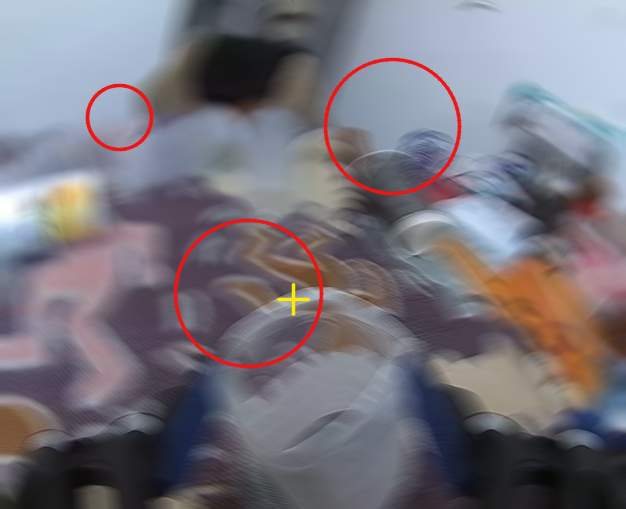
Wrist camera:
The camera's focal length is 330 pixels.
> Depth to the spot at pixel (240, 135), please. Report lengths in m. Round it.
0.41 m.
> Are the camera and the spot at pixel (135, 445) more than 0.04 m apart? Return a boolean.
True
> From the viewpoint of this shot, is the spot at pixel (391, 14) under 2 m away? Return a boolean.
True
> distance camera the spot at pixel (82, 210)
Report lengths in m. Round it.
0.23 m.
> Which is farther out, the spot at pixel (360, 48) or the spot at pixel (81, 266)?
The spot at pixel (360, 48).
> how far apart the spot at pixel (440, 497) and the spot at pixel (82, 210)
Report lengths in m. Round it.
0.36 m.
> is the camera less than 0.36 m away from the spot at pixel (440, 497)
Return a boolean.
True
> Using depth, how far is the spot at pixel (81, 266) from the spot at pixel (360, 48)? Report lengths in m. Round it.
1.69 m.
